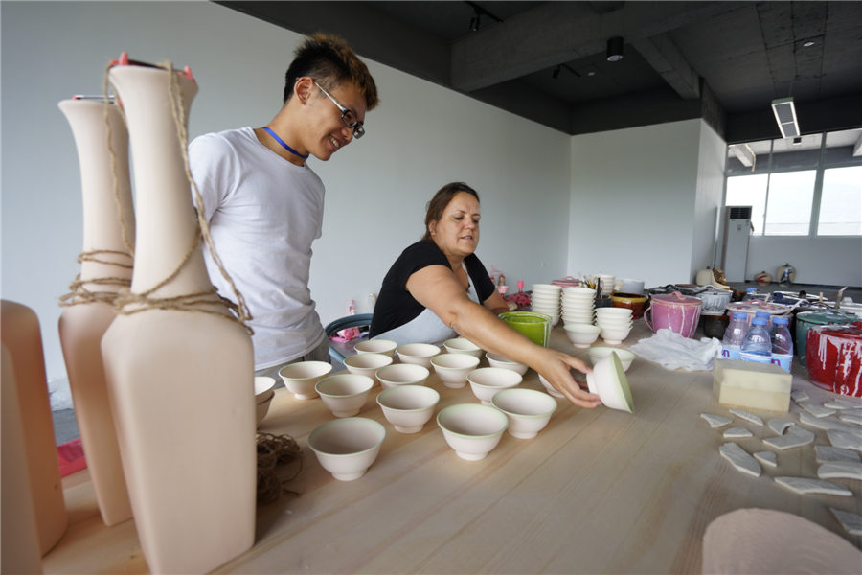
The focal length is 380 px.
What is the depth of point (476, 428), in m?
0.66
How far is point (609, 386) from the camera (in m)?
0.77
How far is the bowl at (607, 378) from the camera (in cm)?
80.1
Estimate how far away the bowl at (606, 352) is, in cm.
103.1
